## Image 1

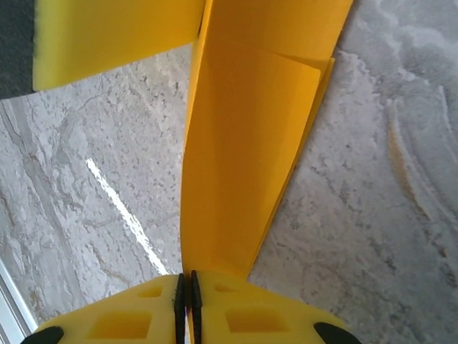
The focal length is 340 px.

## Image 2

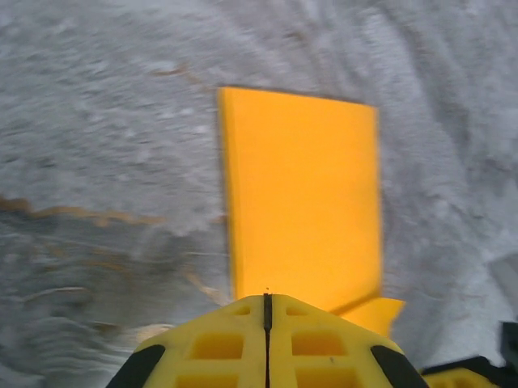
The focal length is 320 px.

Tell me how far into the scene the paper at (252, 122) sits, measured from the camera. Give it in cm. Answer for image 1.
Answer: 9.3 centimeters
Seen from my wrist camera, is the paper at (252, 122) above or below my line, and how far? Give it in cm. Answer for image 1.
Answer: up: 4.1 centimeters
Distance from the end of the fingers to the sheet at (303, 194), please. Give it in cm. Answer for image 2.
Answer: 6.3 centimeters
